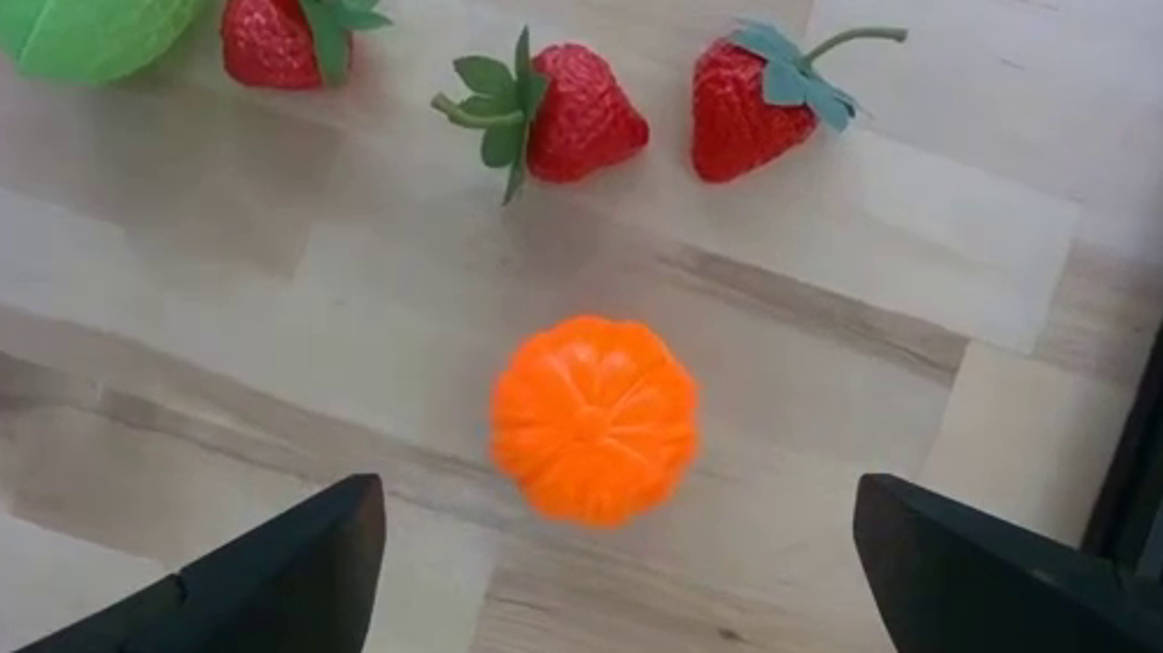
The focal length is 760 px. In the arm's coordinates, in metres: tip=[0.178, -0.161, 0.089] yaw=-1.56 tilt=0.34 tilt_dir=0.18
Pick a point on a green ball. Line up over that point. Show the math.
Green ball: at (85, 19)
Where the gripper would land: (633, 452)
Gap right in the picture ≈ -0.125 m
Gap up in the picture ≈ 0.097 m
Picture right, in the arm's axes = (cos(yaw), sin(yaw)) = (cos(-1.56), sin(-1.56)) = (0.011, -1.000)
Picture up, in the arm's axes = (-sin(yaw), cos(yaw)) = (1.000, 0.011)
Move = gap right * picture right + gap up * picture up = -0.125 * (0.011, -1.000) + 0.097 * (1.000, 0.011) = (0.096, 0.126) m
Goal = tip + move = (0.178, -0.161) + (0.096, 0.126) = (0.274, -0.035) m
Length of the move = sqrt(0.096^2 + 0.126^2) = 0.158 m
Lined up before the move (within 0.02 m)? 0.158 >= 0.02, so no
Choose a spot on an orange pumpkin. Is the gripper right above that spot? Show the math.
Orange pumpkin: at (597, 390)
Where the gripper would land: (633, 452)
Gap right in the picture ≈ -0.008 m
Gap up in the picture ≈ 0.014 m
Picture right, in the arm's axes = (cos(yaw), sin(yaw)) = (cos(-1.56), sin(-1.56)) = (0.011, -1.000)
Picture up, in the arm's axes = (-sin(yaw), cos(yaw)) = (1.000, 0.011)
Move = gap right * picture right + gap up * picture up = -0.008 * (0.011, -1.000) + 0.014 * (1.000, 0.011) = (0.014, 0.008) m
Goal = tip + move = (0.178, -0.161) + (0.014, 0.008) = (0.192, -0.153) m
Length of the move = sqrt(0.014^2 + 0.008^2) = 0.016 m
Lined up (within 0.02 m)? 0.016 < 0.02, so yes
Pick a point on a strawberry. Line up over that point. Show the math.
Strawberry: at (555, 115)
Where the gripper would land: (633, 452)
Gap right in the picture ≈ -0.018 m
Gap up in the picture ≈ 0.078 m
Picture right, in the arm's axes = (cos(yaw), sin(yaw)) = (cos(-1.56), sin(-1.56)) = (0.011, -1.000)
Picture up, in the arm's axes = (-sin(yaw), cos(yaw)) = (1.000, 0.011)
Move = gap right * picture right + gap up * picture up = -0.018 * (0.011, -1.000) + 0.078 * (1.000, 0.011) = (0.078, 0.019) m
Goal = tip + move = (0.178, -0.161) + (0.078, 0.019) = (0.256, -0.142) m
Length of the move = sqrt(0.078^2 + 0.019^2) = 0.080 m
Lined up before the move (within 0.02 m)? 0.080 >= 0.02, so no
